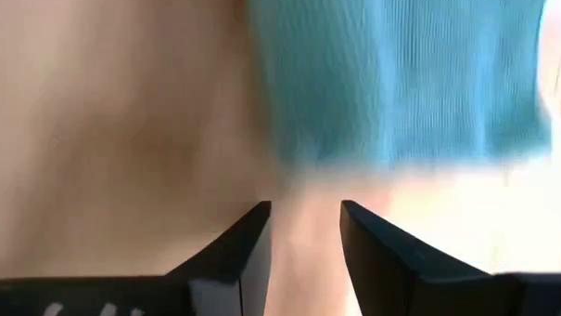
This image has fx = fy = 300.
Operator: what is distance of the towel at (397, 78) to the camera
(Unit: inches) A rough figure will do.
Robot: About 5 in.
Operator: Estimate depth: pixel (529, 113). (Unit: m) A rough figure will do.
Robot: I'd estimate 0.18 m.
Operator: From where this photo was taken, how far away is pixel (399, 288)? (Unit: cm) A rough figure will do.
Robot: Its depth is about 6 cm.
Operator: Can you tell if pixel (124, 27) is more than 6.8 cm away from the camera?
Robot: Yes
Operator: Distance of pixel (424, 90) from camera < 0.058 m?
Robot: No
